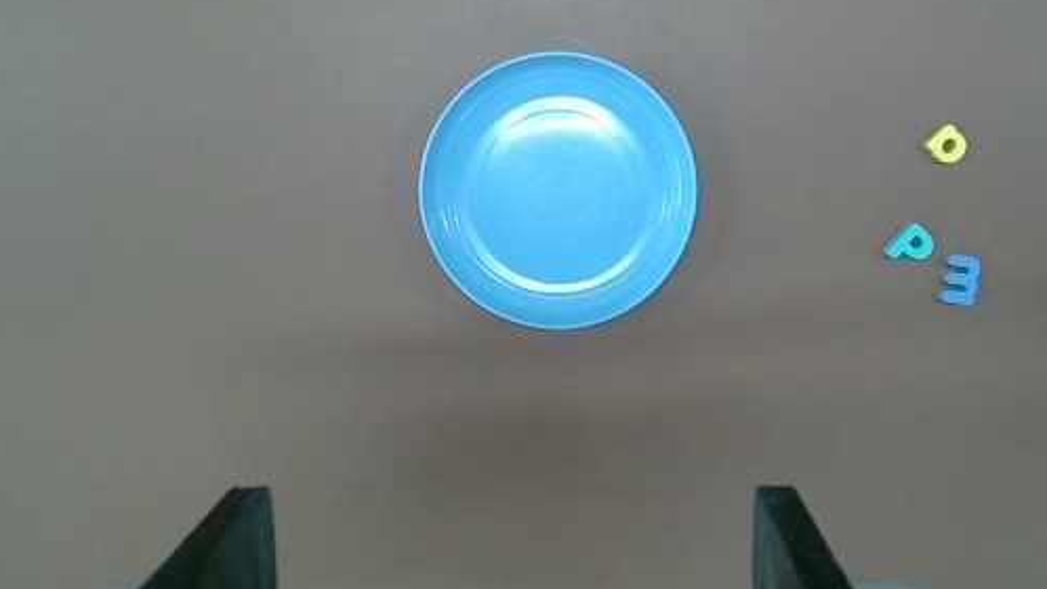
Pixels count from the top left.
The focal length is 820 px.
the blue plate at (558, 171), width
194 mm
